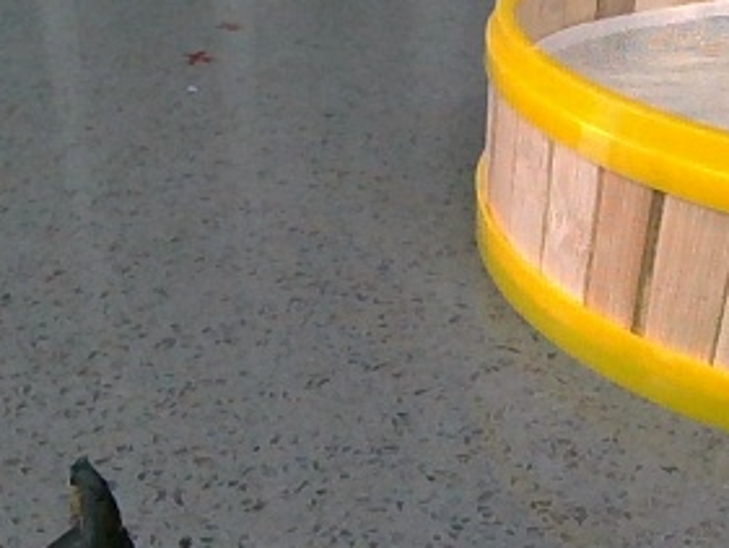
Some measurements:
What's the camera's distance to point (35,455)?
22.2 centimeters

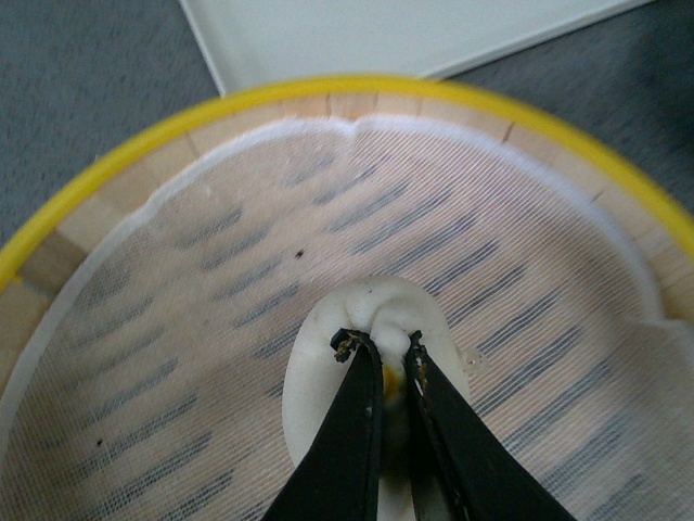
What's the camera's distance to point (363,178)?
17.2 centimeters

